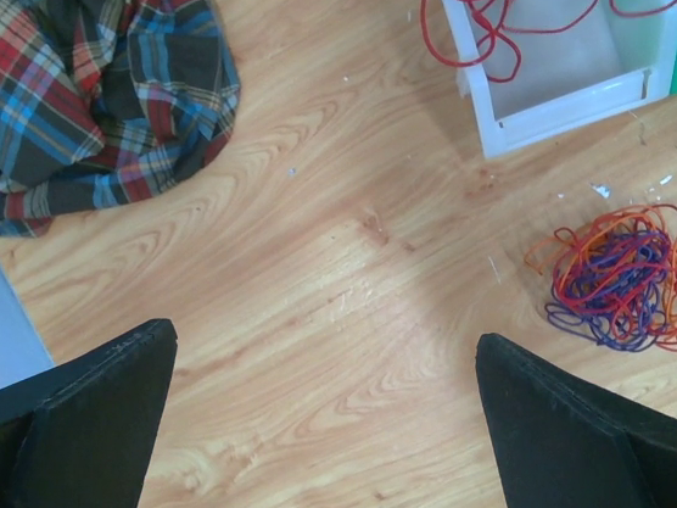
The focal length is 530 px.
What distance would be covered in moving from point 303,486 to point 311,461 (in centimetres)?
2.5

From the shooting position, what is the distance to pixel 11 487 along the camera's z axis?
7.2 cm

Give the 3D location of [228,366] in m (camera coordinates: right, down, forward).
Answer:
(-0.095, 0.097, 0.449)

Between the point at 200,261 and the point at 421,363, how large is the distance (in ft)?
0.667

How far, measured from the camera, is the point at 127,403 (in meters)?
0.113

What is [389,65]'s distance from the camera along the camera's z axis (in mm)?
406

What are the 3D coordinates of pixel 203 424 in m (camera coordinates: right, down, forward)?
(-0.119, 0.151, 0.457)

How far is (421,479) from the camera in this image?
0.425 m

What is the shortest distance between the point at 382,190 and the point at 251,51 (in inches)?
6.08

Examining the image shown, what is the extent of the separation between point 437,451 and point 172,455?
23.6cm

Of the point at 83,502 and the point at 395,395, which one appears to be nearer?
the point at 83,502

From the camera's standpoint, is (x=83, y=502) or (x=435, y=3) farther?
(x=435, y=3)

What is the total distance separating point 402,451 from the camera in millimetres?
426

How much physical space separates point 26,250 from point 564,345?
0.472m

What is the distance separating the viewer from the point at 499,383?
0.127 m

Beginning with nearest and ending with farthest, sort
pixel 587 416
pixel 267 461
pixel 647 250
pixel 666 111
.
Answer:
pixel 587 416 → pixel 647 250 → pixel 666 111 → pixel 267 461

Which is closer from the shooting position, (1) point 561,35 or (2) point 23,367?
(1) point 561,35

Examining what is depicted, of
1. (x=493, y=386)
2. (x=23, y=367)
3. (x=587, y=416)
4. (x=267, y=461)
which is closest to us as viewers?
(x=587, y=416)

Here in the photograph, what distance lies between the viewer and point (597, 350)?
0.393 m

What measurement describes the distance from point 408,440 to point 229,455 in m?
0.158

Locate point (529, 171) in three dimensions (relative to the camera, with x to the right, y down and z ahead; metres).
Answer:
(0.141, -0.061, 0.393)

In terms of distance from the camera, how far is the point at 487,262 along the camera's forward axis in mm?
403

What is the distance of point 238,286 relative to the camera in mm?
442
